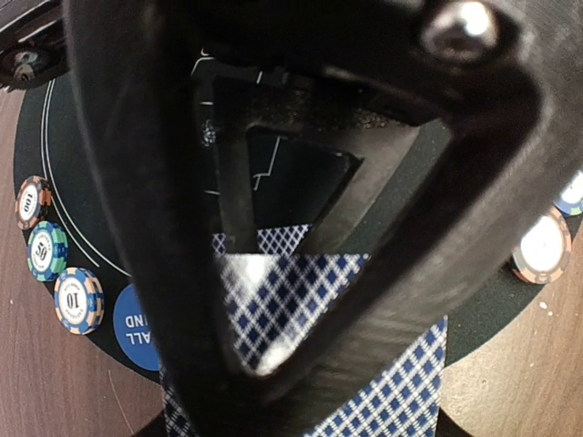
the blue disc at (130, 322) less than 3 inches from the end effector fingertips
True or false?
False.
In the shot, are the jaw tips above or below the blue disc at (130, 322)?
Below.
